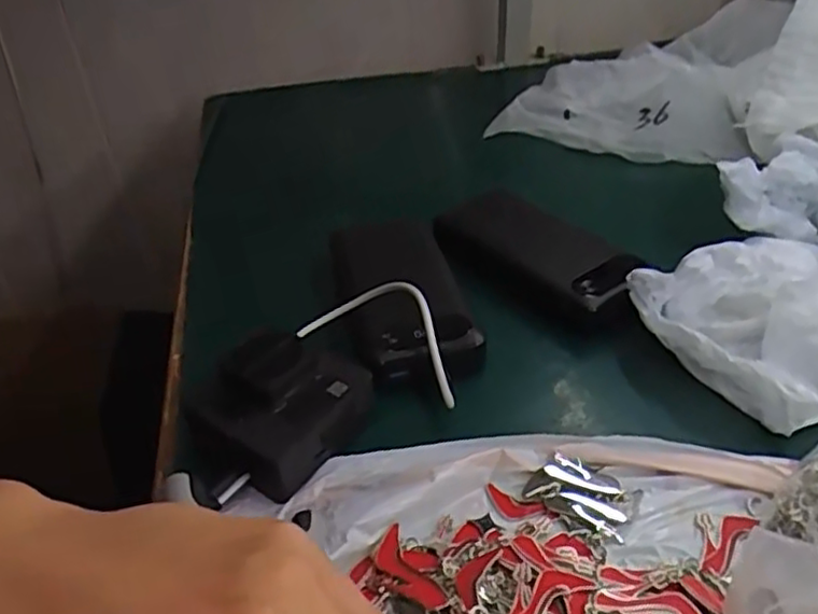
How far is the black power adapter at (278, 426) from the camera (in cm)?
37.2
